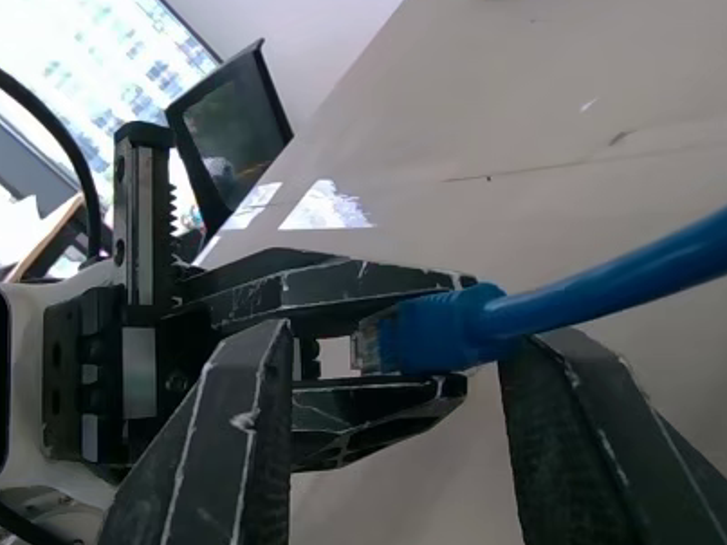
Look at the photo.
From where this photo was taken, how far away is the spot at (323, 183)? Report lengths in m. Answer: 0.604
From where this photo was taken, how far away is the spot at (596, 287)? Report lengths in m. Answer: 0.073
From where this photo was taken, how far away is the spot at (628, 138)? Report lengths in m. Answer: 0.347
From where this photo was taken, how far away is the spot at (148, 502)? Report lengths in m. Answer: 0.062
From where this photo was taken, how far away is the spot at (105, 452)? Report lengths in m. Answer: 0.157
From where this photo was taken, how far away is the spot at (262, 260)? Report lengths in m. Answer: 0.140
